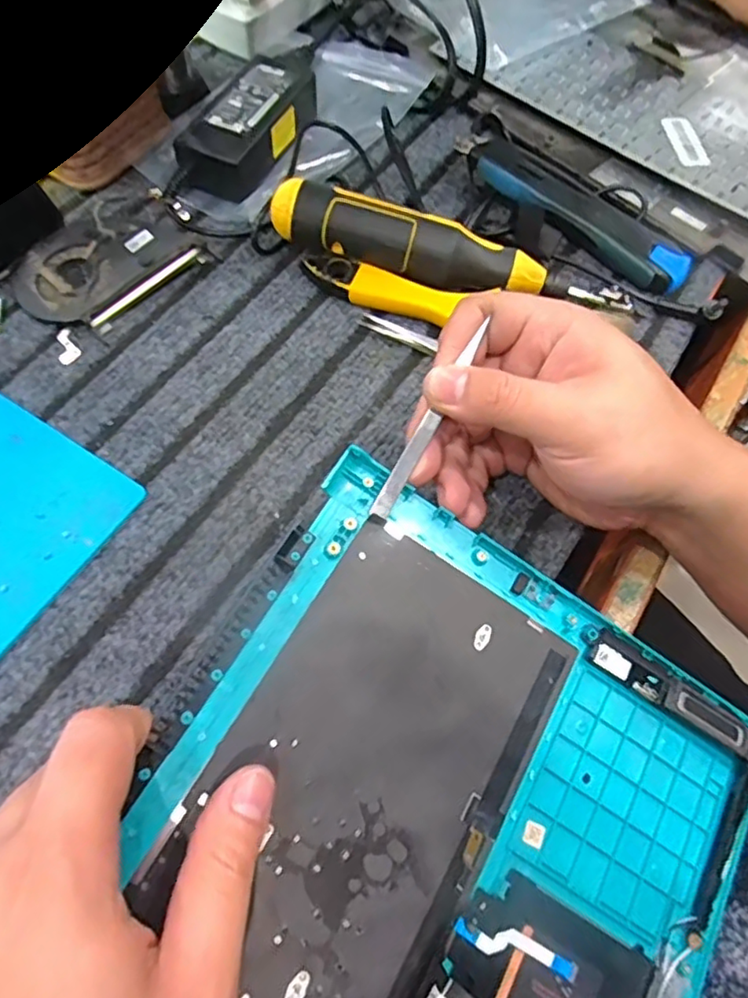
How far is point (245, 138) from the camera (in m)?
0.394
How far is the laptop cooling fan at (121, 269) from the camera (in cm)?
36.4
